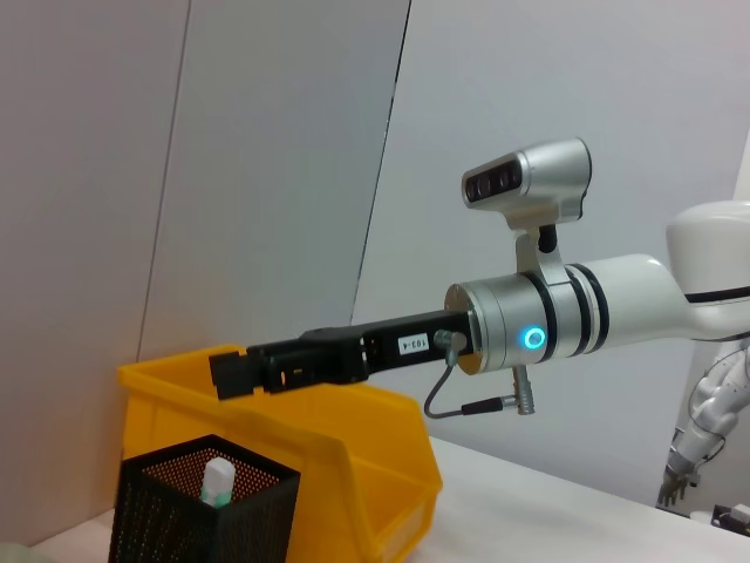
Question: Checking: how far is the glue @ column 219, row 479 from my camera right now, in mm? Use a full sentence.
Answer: The estimated depth of the glue @ column 219, row 479 from the camera is 362 mm.

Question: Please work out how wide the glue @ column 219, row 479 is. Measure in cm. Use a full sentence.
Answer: The glue @ column 219, row 479 has a width of 1.6 cm.

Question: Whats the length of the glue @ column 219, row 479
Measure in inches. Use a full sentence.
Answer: At its longest, the glue @ column 219, row 479 measures roughly 1.0 in.

